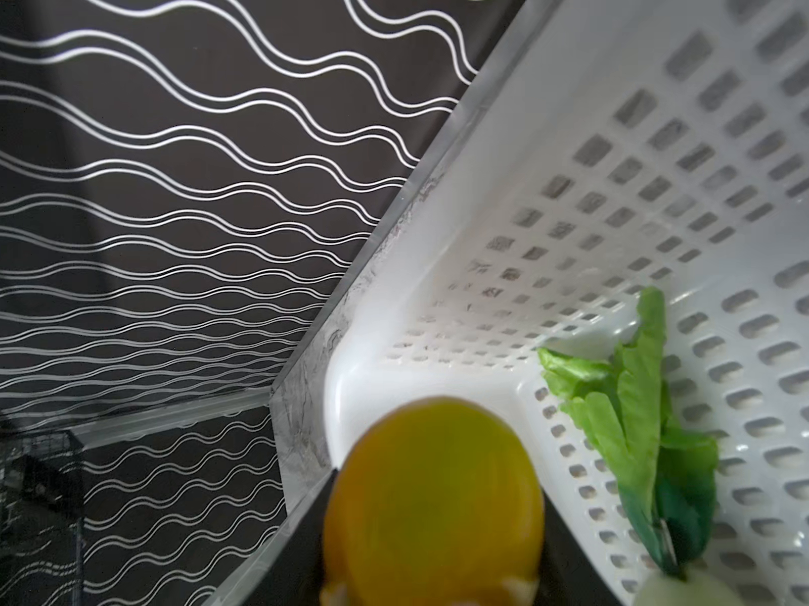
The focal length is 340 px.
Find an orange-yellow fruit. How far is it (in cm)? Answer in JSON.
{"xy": [435, 512], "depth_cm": 6.4}
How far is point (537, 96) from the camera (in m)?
0.07
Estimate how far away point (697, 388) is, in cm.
13.2
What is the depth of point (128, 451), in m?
0.62
